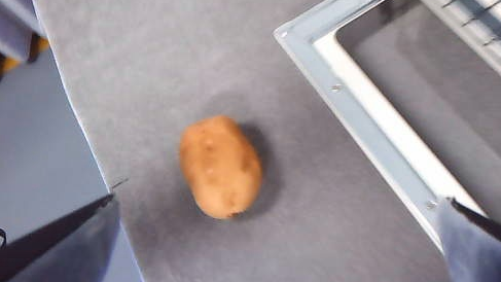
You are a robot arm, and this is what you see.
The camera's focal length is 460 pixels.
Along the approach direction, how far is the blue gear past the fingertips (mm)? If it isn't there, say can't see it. can't see it
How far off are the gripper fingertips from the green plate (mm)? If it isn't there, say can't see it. can't see it
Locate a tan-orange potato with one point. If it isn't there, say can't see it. (219,166)
